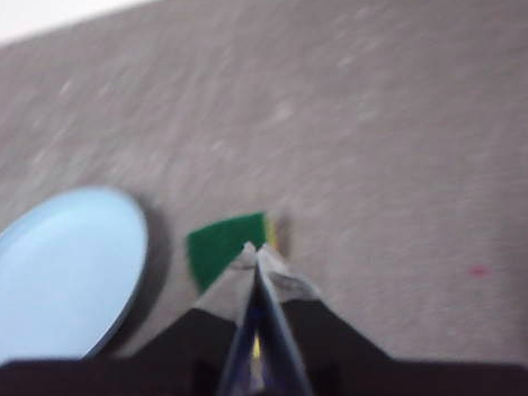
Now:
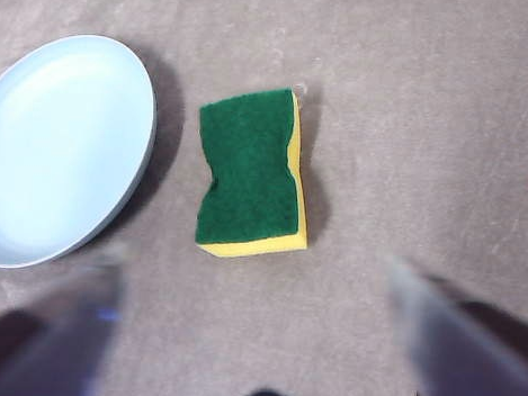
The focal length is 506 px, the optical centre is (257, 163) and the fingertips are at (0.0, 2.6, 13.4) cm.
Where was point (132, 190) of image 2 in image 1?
[125, 314]
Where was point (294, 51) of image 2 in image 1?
[264, 188]
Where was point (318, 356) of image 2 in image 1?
out of view
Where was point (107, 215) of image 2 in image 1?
[102, 337]
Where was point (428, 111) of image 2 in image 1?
[378, 224]
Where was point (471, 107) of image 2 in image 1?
[412, 218]
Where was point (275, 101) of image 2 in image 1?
[250, 222]
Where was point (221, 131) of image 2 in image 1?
[205, 252]
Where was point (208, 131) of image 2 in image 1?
[194, 253]
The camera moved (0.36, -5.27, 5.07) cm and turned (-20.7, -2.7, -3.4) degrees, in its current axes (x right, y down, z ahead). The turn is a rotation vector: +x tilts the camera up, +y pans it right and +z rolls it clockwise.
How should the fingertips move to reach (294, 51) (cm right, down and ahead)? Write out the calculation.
Same point in image 1: (264, 188)
Lens distortion: small
Corrected for the turn = (264, 188) rotated by (20.7, 2.7, 3.4) degrees = (293, 1)
Shift in y = 1 - 51 = -50 px
Pixels from centre = 1 - 163 = -162 px
Depth = (focal length · move down - pixels from centre · move ahead) / shift = (506 · (-5.27) - (-162) · 5.07) / (-50) = (-2666.62 - (-821.34)) / (-50) = -1845.28 / (-50) = 36.9 cm
Right of the camera = (x - centre x) · depth / focal length = (294 - 257) · 36.9 / 506 = 2.7 cm
Down from the camera = (y - centre y) · depth / focal length = (51 - 163) · 36.9 / 506 = -8.2 cm
From the fingertips = (right, down, depth) - fingertips = (2.7, -8.2, 36.9) - (0.0, 2.6, 13.4) = (2.7, -10.8, 23.5) cm
Between the fingers? no
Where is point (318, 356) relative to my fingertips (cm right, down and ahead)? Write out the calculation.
Same point in image 1: out of view, so can't triangulate
Depth by eye ≈ 28.8 cm
Right of the camera = (x - centre x) · depth / focal length = (318 - 257) · 28.8 / 506 = 3.5 cm
Down from the camera = (y - centre y) · depth / focal length = (356 - 163) · 28.8 / 506 = 11.0 cm
From the fingertips = (right, down, depth) - fingertips = (3.5, 11.0, 28.8) - (0.0, 2.6, 13.4) = (3.5, 8.4, 15.4) cm
Between the fingers? no
